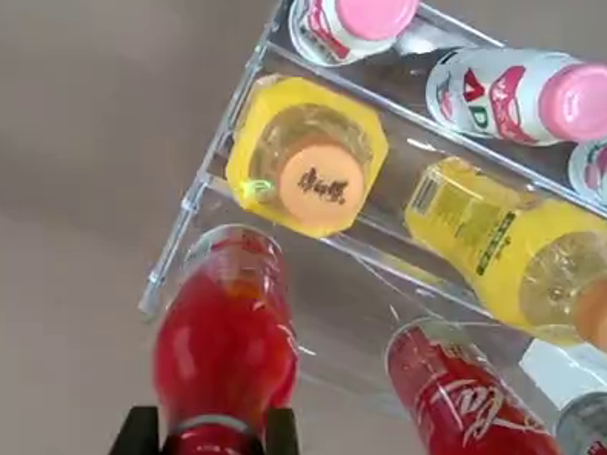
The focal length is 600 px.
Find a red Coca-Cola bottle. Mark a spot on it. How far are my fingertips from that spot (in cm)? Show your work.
Where the fingertips would meet: pixel (213, 438), depth ~ 15.6 cm
Red Coca-Cola bottle: pixel (223, 348), depth ~ 18.1 cm
Forward = object depth - fingertip depth = 18.1 - 15.6 = 2.5 cm
Right of the fingertips ~ 0.2 cm
Down from the fingertips ~ -1.9 cm
Straight-line distance = sqrt(forward**2 + right**2 + down**2) = sqrt(2.5**2 + 0.2**2 + (-1.9)**2) = 3.1 cm
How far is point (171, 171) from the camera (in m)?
0.515
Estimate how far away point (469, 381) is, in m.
0.274
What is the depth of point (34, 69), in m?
0.493
